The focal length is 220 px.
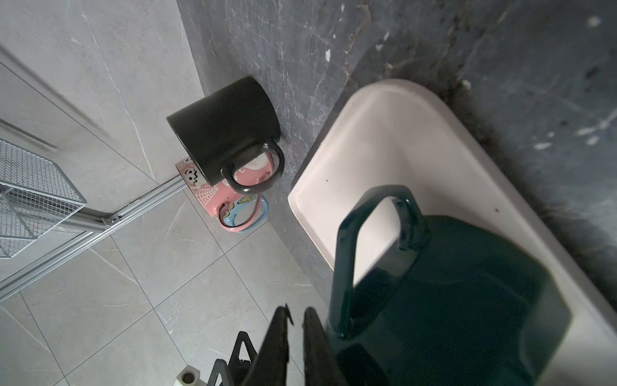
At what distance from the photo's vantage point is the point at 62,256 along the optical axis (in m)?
0.646

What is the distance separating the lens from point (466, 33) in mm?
78

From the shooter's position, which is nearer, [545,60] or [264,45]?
[545,60]

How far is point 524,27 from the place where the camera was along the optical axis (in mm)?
67

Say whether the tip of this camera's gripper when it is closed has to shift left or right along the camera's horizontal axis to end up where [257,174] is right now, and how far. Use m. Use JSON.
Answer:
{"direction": "left", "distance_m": 0.053}

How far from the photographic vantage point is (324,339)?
7.2 cm

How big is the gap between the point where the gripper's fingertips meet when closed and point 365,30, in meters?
0.132

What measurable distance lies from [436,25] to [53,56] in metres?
0.453

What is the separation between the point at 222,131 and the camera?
0.218m

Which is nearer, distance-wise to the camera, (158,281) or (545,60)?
(545,60)

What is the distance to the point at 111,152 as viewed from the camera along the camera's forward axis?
19.42 inches

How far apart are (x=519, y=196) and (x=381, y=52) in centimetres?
8.3

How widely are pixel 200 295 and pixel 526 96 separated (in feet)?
2.663

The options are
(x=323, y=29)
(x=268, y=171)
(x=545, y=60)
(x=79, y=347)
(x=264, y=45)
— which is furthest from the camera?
(x=79, y=347)

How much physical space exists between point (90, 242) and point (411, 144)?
0.910 metres

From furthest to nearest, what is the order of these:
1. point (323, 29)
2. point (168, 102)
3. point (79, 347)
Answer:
point (79, 347), point (168, 102), point (323, 29)

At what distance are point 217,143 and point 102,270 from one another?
0.745 metres

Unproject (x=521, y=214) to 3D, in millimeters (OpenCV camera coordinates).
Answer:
(86, 7, 82)

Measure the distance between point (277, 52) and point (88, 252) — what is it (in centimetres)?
85.6

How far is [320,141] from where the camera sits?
0.198m

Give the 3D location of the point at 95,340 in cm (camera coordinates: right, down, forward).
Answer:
(-58.0, 40.3, 63.0)

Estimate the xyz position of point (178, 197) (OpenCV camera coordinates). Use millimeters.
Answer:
(-411, 13, 767)

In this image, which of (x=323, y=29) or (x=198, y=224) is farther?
(x=198, y=224)

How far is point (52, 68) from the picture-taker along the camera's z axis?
30.5 centimetres

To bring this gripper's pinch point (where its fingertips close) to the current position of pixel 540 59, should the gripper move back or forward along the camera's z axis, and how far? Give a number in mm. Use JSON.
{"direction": "back", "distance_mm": 27}

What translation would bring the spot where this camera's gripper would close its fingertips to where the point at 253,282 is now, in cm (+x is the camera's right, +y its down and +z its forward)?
(-14.0, 23.4, 64.6)

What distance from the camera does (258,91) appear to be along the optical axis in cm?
23.4
